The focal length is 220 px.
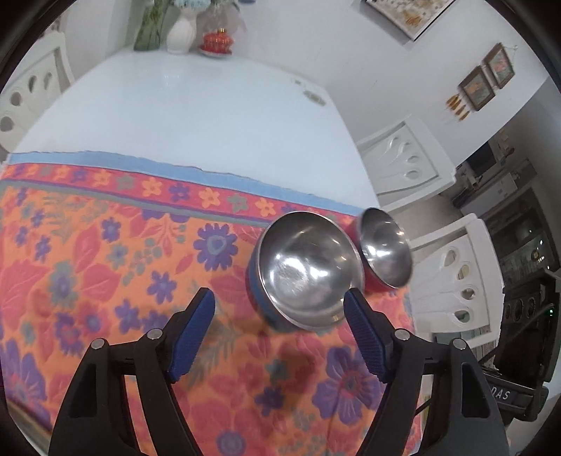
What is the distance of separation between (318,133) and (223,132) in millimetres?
247

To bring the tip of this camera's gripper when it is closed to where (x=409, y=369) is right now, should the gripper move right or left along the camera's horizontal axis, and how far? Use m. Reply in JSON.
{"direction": "right", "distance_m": 0.045}

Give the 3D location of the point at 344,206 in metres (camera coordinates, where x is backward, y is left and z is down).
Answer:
(-0.364, -0.116, -0.049)

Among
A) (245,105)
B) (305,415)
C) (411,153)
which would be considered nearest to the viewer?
(305,415)

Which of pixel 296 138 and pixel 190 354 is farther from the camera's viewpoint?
pixel 296 138

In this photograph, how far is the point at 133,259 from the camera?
0.18 meters

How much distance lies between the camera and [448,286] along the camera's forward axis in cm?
45.5

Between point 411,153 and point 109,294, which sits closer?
point 109,294

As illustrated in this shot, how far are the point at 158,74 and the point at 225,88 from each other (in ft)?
0.58

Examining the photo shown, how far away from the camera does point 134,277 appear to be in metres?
0.17

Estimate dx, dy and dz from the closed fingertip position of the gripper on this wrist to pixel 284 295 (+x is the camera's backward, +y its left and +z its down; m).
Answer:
(-0.080, -0.007, 0.027)

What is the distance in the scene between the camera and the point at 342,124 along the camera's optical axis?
22.67 inches

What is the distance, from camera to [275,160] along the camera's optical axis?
348mm

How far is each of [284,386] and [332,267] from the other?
142mm

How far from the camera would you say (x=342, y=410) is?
0.19 meters

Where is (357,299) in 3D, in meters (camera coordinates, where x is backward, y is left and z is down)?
(-0.100, -0.040, 0.033)

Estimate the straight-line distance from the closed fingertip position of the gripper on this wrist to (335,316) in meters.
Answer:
0.10

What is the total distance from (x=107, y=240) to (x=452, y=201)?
5.24m

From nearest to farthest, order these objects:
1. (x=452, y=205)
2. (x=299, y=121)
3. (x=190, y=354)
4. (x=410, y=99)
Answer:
(x=190, y=354), (x=299, y=121), (x=410, y=99), (x=452, y=205)

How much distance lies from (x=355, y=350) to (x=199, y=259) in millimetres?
224

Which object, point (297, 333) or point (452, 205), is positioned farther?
point (452, 205)

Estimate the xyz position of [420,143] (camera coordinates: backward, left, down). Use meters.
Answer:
(-0.580, -0.491, -0.312)

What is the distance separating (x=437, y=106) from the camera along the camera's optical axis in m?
0.70

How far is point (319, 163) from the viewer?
0.40 meters

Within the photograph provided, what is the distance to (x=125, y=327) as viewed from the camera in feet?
0.49

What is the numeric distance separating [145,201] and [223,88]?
0.36m

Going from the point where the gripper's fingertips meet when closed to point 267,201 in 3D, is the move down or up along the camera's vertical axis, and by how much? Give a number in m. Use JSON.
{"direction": "up", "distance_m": 0.080}
